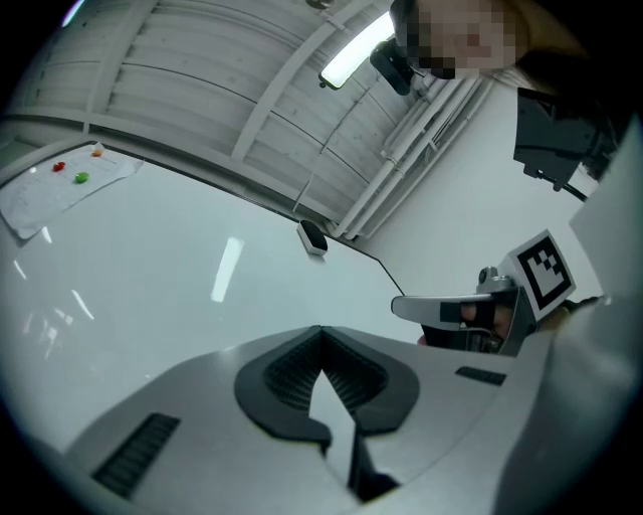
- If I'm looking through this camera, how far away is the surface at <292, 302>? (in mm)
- 225 millimetres.
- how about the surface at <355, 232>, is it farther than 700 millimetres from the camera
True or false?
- True.
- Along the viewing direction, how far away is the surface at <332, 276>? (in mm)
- 357 millimetres.
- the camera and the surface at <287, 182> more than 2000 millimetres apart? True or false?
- False.
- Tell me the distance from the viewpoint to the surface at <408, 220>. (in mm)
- 1548 millimetres.
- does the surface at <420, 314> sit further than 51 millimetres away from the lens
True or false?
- True.
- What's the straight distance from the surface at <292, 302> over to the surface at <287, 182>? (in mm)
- 1535 millimetres.
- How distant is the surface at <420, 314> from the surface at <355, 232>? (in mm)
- 1624 millimetres.
